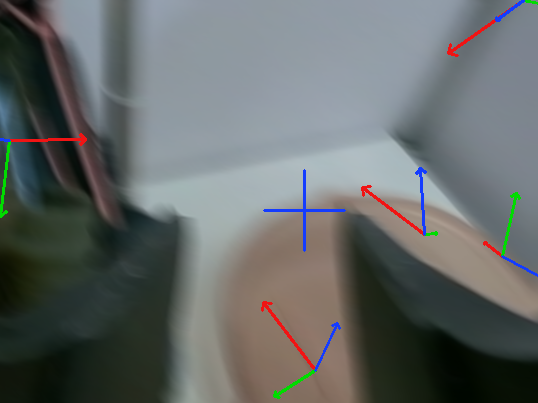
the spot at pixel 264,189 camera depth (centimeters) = 90
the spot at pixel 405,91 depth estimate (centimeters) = 103
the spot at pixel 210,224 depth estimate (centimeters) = 82
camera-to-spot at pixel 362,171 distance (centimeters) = 100
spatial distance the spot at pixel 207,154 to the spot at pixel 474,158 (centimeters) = 50
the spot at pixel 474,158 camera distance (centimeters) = 104
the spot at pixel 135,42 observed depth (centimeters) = 37
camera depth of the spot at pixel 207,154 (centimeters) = 88
